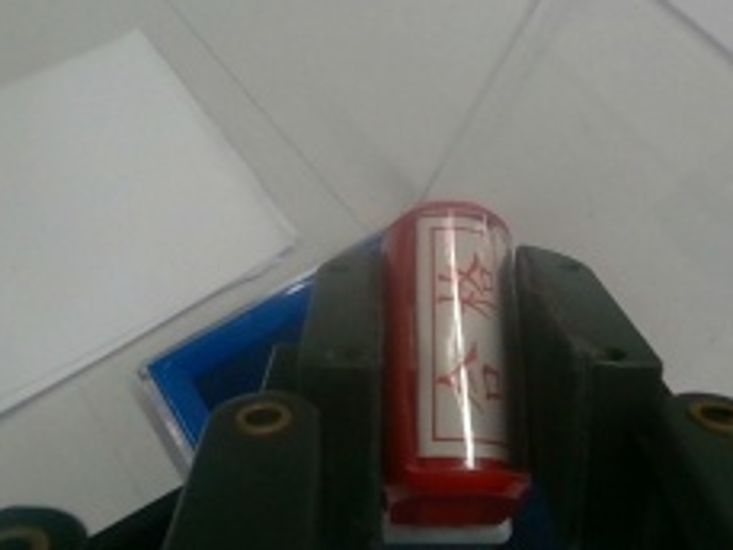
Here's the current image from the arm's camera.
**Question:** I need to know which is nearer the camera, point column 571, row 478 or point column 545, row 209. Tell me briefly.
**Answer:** Point column 571, row 478 is nearer the lens.

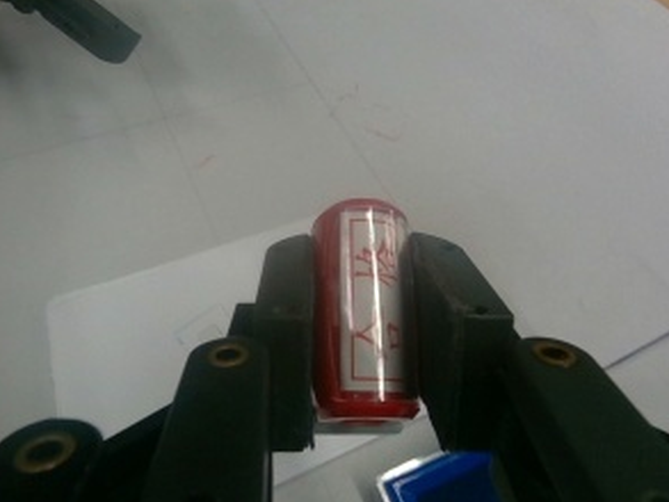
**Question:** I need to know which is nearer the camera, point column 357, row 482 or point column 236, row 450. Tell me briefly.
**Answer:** Point column 236, row 450 is nearer the lens.

